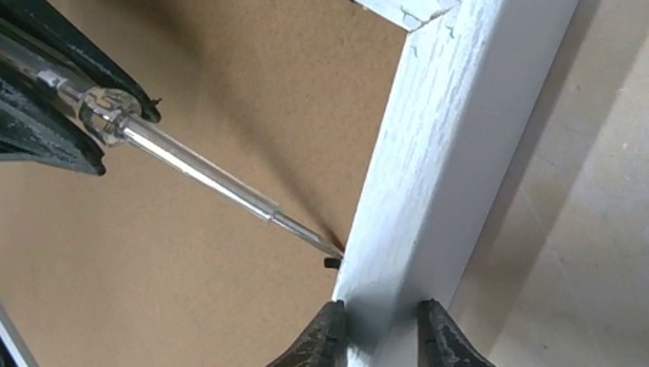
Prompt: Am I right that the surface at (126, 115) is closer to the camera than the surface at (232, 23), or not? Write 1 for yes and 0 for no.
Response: 1

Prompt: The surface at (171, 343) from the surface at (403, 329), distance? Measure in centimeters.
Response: 14.8

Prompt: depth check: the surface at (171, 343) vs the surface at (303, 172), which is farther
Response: surface at (171, 343)

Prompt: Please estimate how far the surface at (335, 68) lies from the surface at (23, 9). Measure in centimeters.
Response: 8.1

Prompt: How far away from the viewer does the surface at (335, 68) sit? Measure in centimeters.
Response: 16.1

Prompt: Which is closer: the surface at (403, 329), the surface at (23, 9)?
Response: surface at (403, 329)

